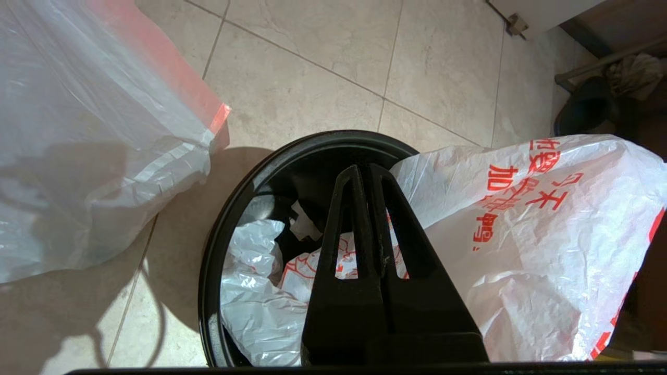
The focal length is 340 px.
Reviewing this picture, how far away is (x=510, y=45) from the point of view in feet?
3.30

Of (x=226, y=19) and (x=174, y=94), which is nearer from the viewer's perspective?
(x=174, y=94)

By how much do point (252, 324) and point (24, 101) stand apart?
0.22 meters

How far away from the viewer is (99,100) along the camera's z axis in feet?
0.72

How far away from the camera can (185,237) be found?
475 millimetres

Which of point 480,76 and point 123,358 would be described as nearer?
point 123,358

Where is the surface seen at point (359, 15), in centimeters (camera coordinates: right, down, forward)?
(6.3, -35.4, 70.0)

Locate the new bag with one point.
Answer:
[521,234]

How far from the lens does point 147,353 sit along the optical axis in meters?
0.44

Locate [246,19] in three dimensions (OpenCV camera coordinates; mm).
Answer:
(-130, -269, 544)

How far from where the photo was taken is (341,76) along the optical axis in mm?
659

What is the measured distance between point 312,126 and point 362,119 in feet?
0.39

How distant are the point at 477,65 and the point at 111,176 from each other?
90.4 centimetres

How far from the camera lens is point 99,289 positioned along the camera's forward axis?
426mm

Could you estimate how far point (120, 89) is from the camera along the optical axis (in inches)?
8.69

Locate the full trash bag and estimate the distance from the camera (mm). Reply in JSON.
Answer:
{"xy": [78, 156], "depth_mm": 246}

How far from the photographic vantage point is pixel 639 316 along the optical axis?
35.59 inches

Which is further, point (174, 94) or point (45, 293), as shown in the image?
point (45, 293)

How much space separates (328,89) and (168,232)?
0.36 m

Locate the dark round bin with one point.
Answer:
[234, 208]
